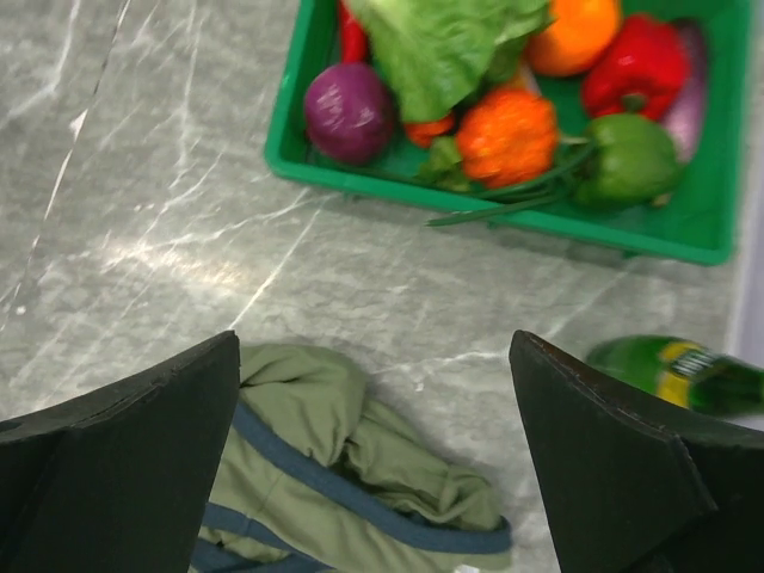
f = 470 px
1. Getting the green bottle @ x=669, y=374 to the green crate @ x=501, y=220 means moving it which way on screen, right or left?
left
2. To get to the green crate @ x=501, y=220, does the green bottle @ x=669, y=374 need to travel up or down in the frame?
up
3. After the gripper moves 100 mm in its pointing direction, are the fingertips short of the point level with the green bottle @ x=669, y=374? Yes or no?
no
